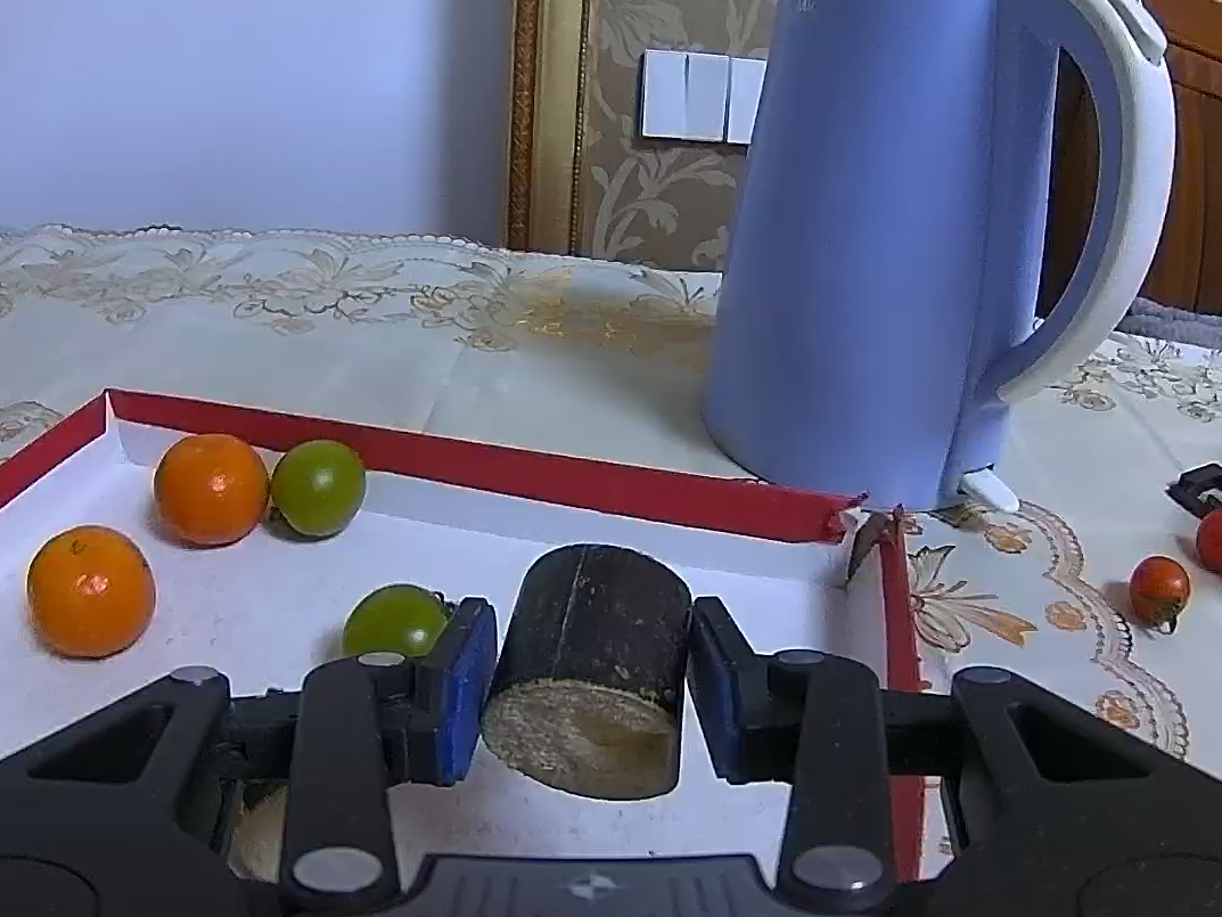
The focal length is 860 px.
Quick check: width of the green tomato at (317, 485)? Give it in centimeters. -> 3.5cm.
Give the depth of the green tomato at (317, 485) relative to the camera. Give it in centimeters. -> 29.1cm.
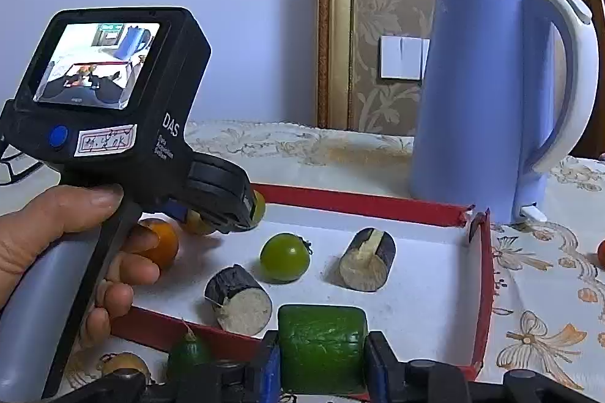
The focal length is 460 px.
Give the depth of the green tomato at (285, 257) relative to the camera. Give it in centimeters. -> 31.6cm.
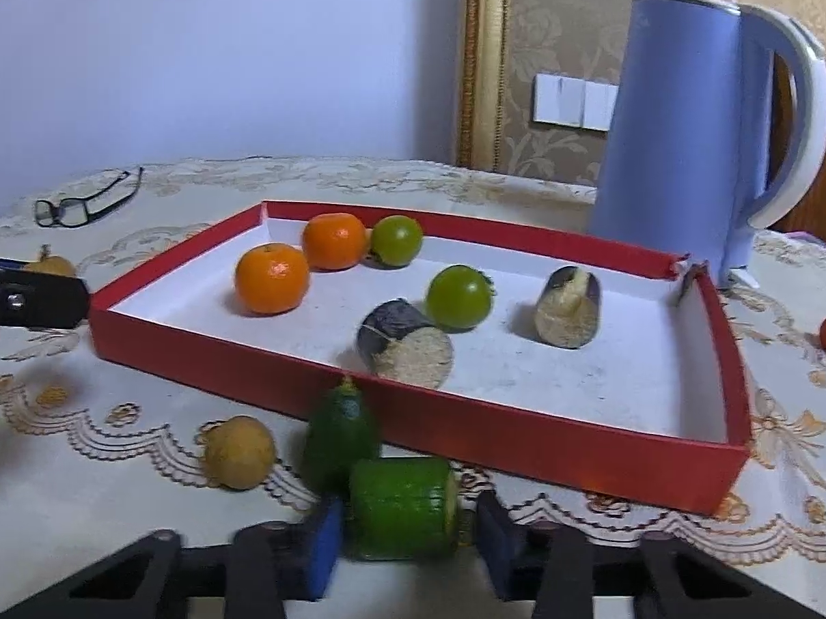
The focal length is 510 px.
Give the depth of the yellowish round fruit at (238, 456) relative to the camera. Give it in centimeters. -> 16.8cm.
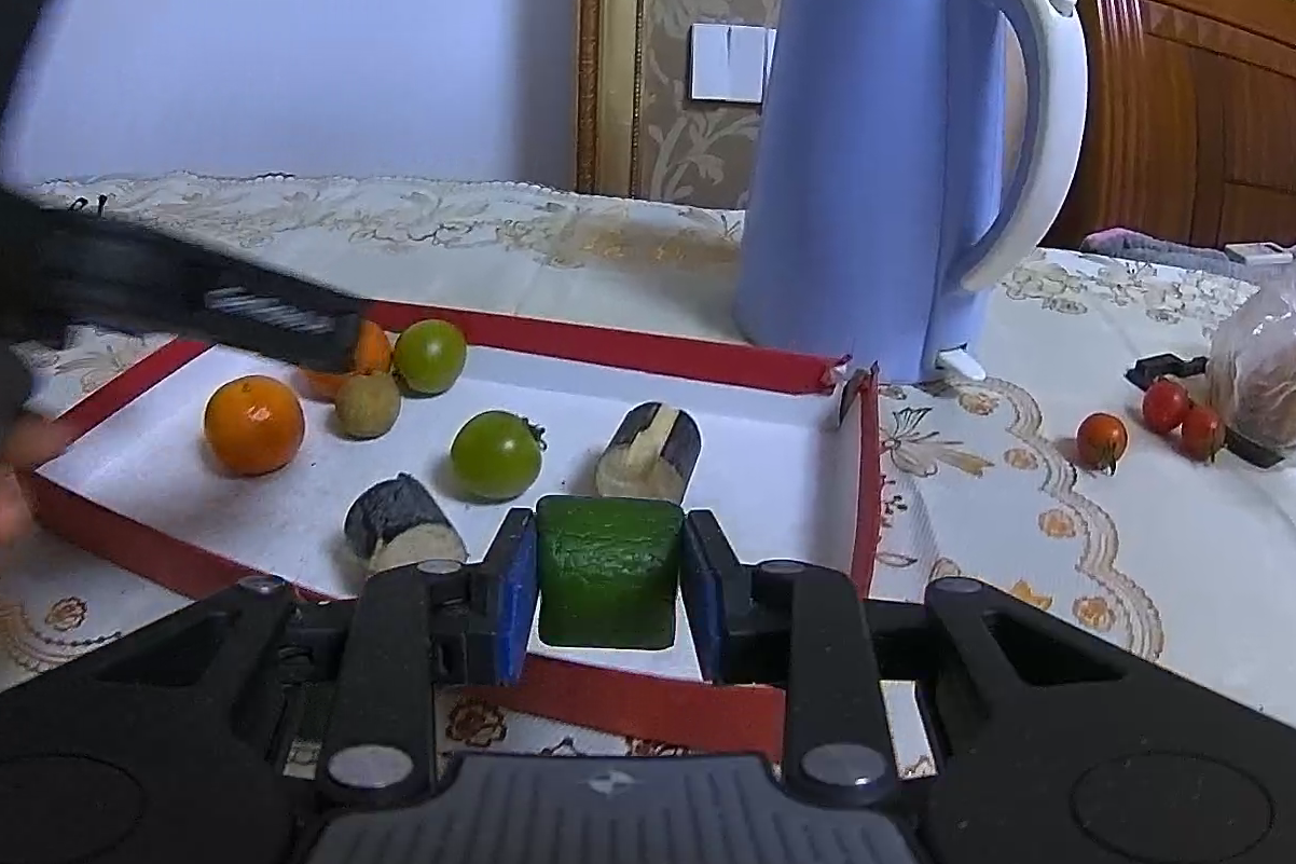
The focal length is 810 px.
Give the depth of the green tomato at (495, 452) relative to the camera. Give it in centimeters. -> 29.9cm.
